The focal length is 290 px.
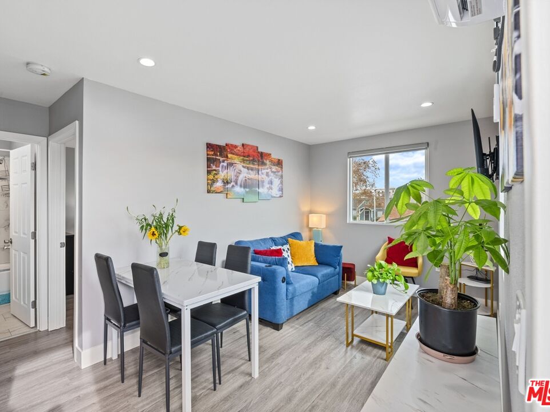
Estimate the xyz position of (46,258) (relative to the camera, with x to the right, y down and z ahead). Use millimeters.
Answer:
(-2534, 579, 3084)

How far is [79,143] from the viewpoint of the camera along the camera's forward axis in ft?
8.18

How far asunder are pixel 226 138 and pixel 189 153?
0.66 meters

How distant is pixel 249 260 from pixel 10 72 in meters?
2.64

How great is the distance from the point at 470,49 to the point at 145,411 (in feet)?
11.4

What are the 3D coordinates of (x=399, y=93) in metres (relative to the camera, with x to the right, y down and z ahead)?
(1.27, -1.16, 3.03)

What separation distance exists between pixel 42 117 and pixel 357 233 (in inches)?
185

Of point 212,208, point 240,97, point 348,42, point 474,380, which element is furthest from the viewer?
point 212,208

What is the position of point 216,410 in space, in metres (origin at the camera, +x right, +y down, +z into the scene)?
(-0.41, 1.42, 1.99)

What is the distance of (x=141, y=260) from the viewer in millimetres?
2929

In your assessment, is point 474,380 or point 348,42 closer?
point 474,380

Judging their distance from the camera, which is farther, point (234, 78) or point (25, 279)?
point (25, 279)

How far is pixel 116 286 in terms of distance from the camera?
2185 millimetres

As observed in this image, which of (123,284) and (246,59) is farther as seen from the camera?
(123,284)

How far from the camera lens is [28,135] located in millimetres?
2994

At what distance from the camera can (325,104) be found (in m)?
3.34

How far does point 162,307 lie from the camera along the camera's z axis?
1880 millimetres

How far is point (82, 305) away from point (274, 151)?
3337 millimetres

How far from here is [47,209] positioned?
308 cm

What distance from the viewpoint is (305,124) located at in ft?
13.7

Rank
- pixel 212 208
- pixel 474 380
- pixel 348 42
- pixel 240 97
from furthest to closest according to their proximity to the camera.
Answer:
pixel 212 208 > pixel 240 97 > pixel 348 42 > pixel 474 380

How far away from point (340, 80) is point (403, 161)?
8.15 feet

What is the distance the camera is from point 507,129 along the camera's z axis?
610mm
